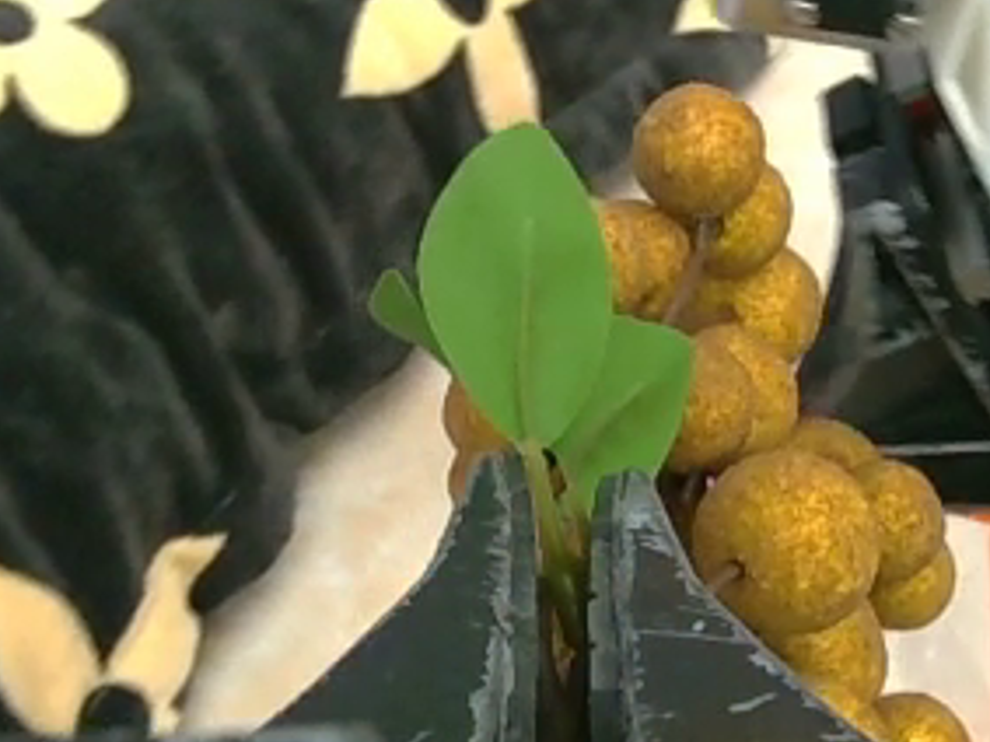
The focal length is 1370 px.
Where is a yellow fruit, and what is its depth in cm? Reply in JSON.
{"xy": [701, 141], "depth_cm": 19.1}
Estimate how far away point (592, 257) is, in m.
0.16
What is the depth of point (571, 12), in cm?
66.3
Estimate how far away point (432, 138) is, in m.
0.61
